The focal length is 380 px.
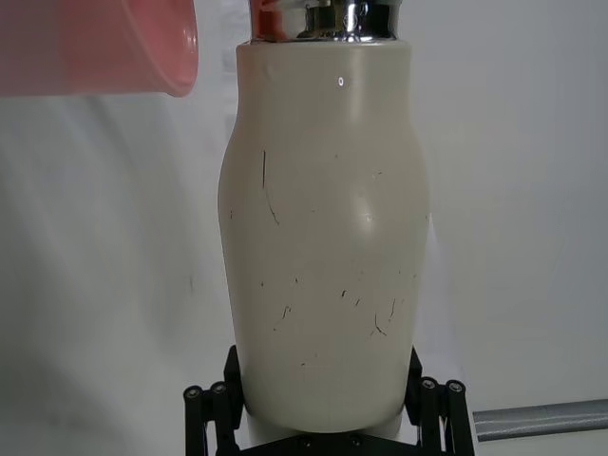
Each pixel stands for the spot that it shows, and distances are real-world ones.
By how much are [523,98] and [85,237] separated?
69.1cm

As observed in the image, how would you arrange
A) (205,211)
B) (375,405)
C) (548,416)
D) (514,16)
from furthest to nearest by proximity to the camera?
(548,416), (514,16), (205,211), (375,405)

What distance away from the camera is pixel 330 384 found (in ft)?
0.412

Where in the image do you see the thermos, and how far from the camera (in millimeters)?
[323, 238], 102 millimeters

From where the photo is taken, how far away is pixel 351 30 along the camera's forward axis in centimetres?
9.0

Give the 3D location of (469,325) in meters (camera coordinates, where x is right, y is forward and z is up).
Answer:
(0.291, 0.668, -0.164)

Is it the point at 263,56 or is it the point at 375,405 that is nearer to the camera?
the point at 263,56

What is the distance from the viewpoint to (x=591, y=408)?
0.671m

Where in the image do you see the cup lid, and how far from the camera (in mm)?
(96,48), 79 mm

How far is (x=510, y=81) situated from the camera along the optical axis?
62.8 centimetres

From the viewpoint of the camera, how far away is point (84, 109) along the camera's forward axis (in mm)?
209

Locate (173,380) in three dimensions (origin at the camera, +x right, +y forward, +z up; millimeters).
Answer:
(-103, 285, -112)

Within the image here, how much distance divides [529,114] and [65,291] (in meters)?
0.711

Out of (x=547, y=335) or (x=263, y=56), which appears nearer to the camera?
(x=263, y=56)

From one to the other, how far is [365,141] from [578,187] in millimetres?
712

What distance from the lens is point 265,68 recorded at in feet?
0.305

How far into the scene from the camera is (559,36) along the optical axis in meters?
0.617

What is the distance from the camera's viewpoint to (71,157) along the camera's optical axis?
0.631 ft

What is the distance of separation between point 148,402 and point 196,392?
0.126 m
